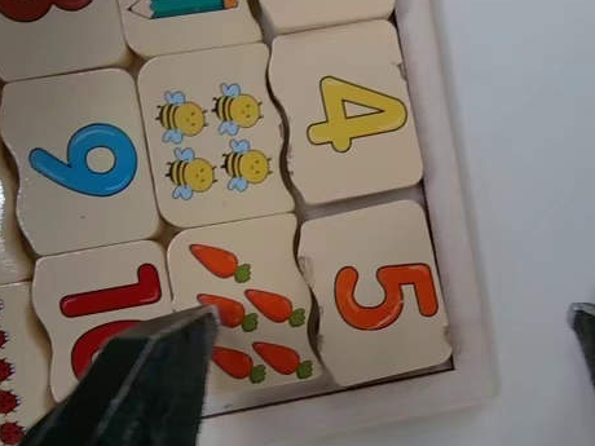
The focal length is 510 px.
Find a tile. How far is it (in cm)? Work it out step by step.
Position in the image: (75, 142)
Opposite edges: (62, 76), (94, 245)
Span in pixels = sqrt((94 - 62)^2 + (245 - 76)^2) = 172 px
Actual span: about 3.5 cm
Depth = focal length * actual span / span in pixels = 510 * 3.5 / 172 = 10.4 cm
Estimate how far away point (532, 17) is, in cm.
10.9
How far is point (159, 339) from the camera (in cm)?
7.6
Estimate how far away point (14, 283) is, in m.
0.103
